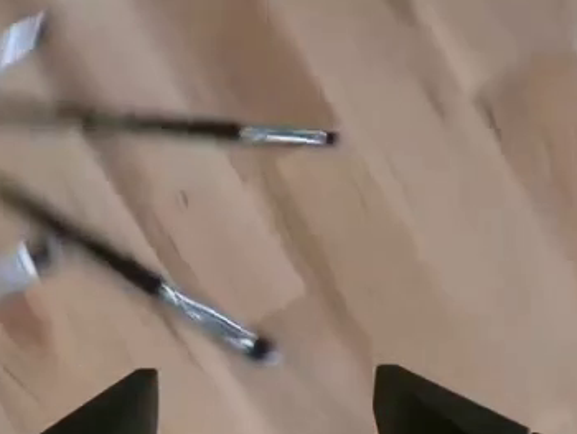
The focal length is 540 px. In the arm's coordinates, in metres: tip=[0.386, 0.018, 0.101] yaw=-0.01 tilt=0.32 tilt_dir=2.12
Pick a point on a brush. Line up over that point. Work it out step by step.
Brush: at (241, 340)
Spot straight below the gripper: (299, 316)
Error right in the picture ≈ -0.023 m
Error up in the picture ≈ -0.010 m
Picture right, in the arm's axes = (cos(yaw), sin(yaw)) = (cos(-0.01), sin(-0.01)) = (1.000, -0.010)
Picture up, in the arm's axes = (-sin(yaw), cos(yaw)) = (0.010, 1.000)
Move = error right · picture right + error up · picture up = -0.023 · (1.000, -0.010) + (-0.010) · (0.010, 1.000) = (-0.023, -0.010) m
Target = tip + move = (0.386, 0.018) + (-0.023, -0.010) = (0.363, 0.008) m
Distance to move = √((-0.023)² + (-0.010)²) = 0.025 m
Lined up before the move (within 0.02 m)? 0.025 ≥ 0.02, so no
